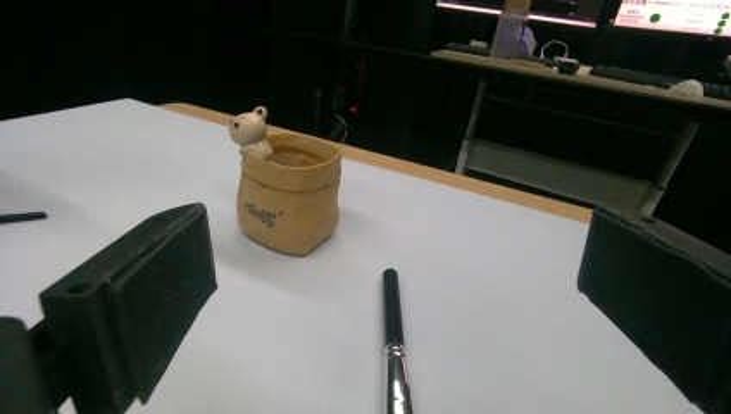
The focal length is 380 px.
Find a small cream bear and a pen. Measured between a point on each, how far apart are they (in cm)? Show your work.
Small cream bear: pixel (247, 125), depth ≈ 26.7 cm
Pen: pixel (397, 378), depth ≈ 19.5 cm
Difference in the image plane ≈ 17.9 cm
Depth difference = 26.7 − 19.5 = 7.2 cm
Total distance = √(difference in the image plane² + depth difference²) = √(17.9² + 7.2²) = 19.3 cm
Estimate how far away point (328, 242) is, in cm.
31.9
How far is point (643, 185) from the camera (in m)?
1.440
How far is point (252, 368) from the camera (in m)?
0.205
